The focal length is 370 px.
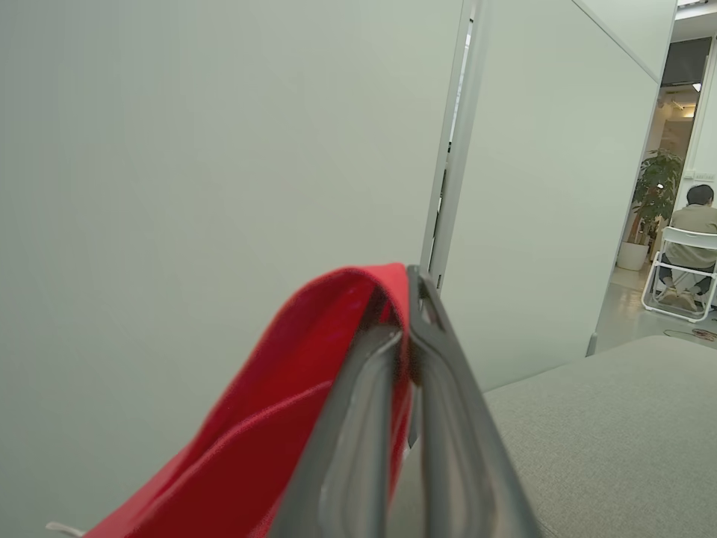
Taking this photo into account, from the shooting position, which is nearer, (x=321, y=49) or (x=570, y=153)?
(x=321, y=49)

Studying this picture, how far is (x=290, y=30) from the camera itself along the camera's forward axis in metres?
0.514

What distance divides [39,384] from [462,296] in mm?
787

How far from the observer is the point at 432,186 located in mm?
759

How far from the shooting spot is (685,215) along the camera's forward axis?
2.801 meters

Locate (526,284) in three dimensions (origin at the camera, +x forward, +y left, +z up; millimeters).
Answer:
(1049, -504, -46)

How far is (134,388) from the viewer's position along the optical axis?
0.549 m

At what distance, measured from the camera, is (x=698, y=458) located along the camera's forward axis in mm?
468

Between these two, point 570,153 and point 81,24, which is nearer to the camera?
point 81,24

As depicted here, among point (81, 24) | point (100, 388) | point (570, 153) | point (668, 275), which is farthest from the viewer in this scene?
point (668, 275)

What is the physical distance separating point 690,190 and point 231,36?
3.981 metres

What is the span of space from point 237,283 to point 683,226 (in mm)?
3721

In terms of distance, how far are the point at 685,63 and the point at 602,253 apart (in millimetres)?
3792

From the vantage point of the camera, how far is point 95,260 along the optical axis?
0.481 m

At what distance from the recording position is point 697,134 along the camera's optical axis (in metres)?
3.109

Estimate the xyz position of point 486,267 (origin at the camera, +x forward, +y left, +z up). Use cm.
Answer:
(92.2, -33.5, 0.3)

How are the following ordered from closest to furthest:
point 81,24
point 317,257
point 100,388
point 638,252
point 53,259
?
1. point 81,24
2. point 53,259
3. point 100,388
4. point 317,257
5. point 638,252

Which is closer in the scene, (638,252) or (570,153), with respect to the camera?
(570,153)

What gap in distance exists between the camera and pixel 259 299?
2.025 feet

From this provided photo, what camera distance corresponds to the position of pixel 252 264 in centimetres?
59.3

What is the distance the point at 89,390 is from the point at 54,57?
0.410 metres

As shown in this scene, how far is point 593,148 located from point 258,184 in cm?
104.3

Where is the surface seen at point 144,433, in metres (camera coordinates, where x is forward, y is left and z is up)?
(0.575, 0.319, -0.247)
